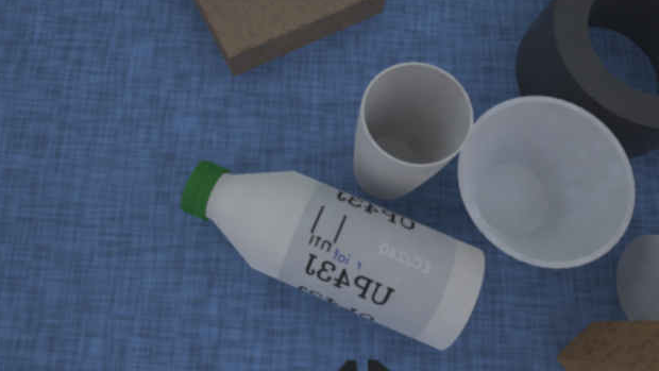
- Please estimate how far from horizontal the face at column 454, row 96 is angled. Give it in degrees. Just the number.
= 89
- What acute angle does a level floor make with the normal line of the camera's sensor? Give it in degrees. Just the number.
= 73
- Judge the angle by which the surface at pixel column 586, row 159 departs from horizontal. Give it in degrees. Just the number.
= 63
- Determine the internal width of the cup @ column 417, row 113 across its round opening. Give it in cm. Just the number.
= 4.9
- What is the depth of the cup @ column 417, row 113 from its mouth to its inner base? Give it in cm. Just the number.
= 7.6
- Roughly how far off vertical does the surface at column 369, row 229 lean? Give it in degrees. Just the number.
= 71
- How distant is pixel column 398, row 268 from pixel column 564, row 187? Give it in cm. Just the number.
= 12.7
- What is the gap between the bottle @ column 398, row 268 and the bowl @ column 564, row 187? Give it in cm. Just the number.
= 0.7
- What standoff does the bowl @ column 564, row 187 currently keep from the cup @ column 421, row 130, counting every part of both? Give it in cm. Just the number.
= 0.6
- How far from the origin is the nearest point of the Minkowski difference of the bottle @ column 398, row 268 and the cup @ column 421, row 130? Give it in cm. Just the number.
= 1.1
